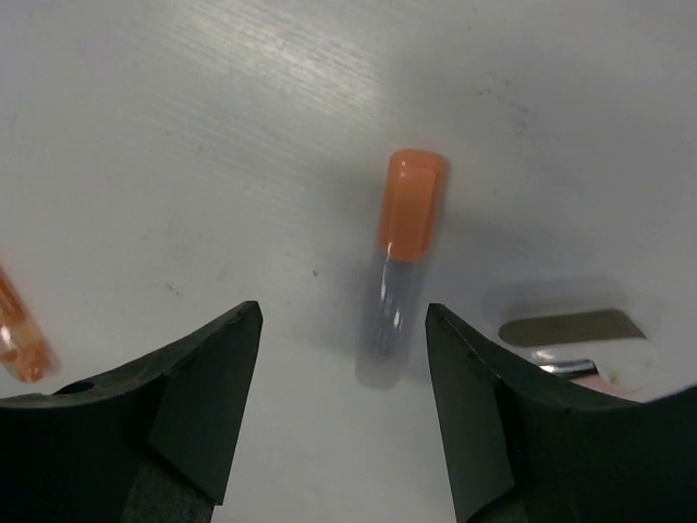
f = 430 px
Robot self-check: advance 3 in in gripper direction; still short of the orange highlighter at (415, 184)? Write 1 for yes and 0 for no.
0
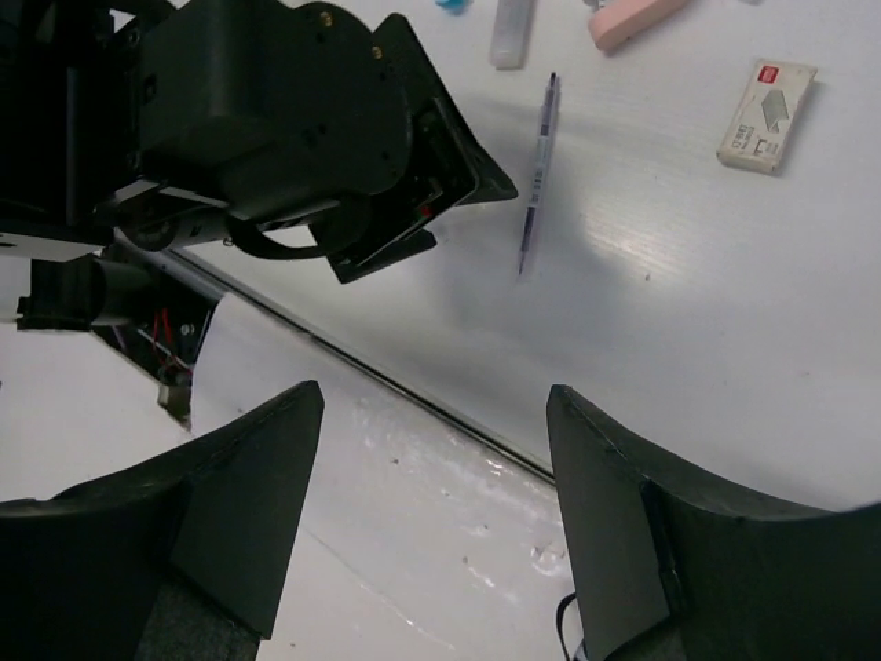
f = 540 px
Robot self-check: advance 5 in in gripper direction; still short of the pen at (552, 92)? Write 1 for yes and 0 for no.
1
